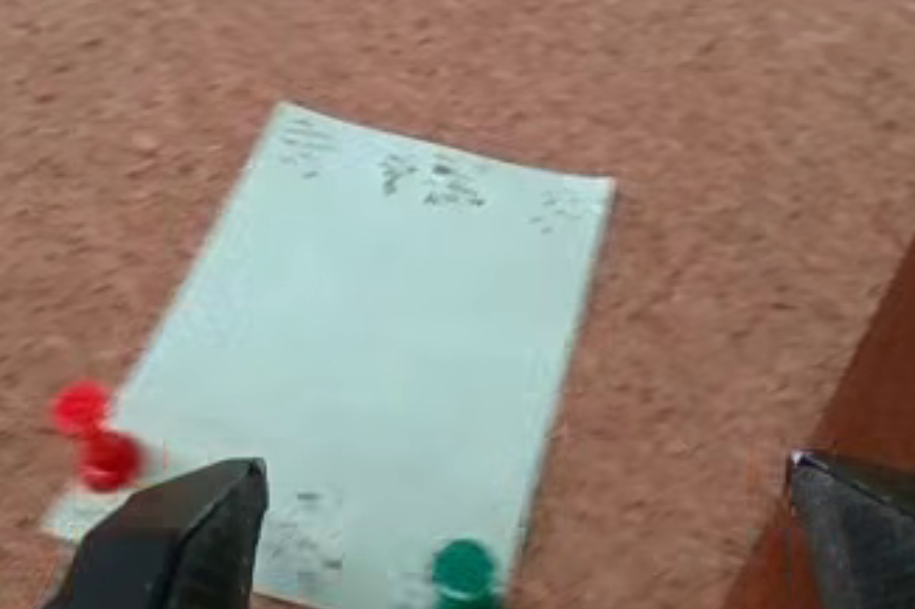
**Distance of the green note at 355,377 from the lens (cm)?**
It's about 13.6 cm away.

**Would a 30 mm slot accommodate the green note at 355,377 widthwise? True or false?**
false

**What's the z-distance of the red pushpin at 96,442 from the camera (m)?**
Roughly 0.122 m.

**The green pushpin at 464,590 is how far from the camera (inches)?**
Its depth is about 4.4 in.

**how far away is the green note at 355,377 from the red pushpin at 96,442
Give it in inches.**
About 1.3 in apart.

